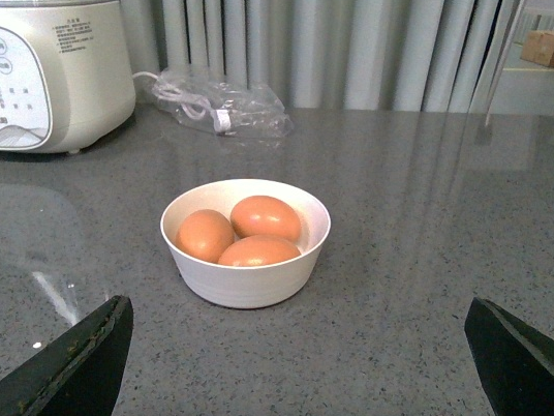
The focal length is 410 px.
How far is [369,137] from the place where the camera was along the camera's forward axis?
1.927ft

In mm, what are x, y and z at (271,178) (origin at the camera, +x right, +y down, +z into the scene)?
(-7, -33, 461)

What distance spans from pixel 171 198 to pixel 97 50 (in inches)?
8.11

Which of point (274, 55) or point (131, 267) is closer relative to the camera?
point (131, 267)

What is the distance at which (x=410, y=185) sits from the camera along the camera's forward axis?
452mm

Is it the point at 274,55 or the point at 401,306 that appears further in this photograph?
the point at 274,55

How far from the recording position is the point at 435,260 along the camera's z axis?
0.333m

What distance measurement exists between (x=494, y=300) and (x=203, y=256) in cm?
20.6

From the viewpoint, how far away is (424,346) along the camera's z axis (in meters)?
0.254

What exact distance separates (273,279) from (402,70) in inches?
21.70

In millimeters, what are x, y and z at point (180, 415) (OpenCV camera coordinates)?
(-50, 107, 207)

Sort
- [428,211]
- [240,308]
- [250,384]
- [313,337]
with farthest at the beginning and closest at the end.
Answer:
1. [428,211]
2. [240,308]
3. [313,337]
4. [250,384]

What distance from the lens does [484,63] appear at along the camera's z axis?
0.667 meters

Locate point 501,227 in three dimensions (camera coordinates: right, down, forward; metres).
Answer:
(0.204, 0.018, 0.381)

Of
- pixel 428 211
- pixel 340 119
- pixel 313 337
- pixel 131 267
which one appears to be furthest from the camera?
pixel 340 119

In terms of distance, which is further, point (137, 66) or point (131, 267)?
point (137, 66)

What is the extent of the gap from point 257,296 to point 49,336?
0.133 metres

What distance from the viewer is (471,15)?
2.063 feet

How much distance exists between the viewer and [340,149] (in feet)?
1.777

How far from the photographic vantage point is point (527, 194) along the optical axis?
0.442 meters

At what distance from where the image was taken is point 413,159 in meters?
0.519

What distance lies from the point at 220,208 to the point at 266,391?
0.155 metres

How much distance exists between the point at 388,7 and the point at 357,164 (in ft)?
0.933
